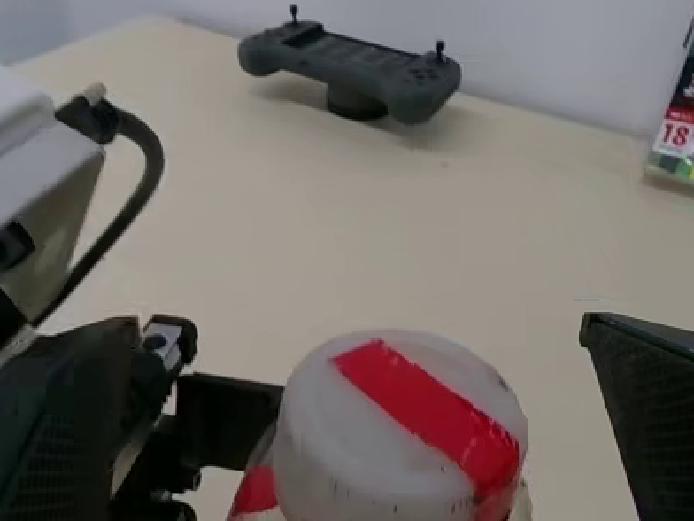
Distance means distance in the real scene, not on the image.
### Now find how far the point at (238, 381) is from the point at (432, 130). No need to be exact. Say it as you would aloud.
Twenty inches.

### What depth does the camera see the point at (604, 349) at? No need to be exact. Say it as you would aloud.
Four inches.

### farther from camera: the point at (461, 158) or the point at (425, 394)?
The point at (461, 158).

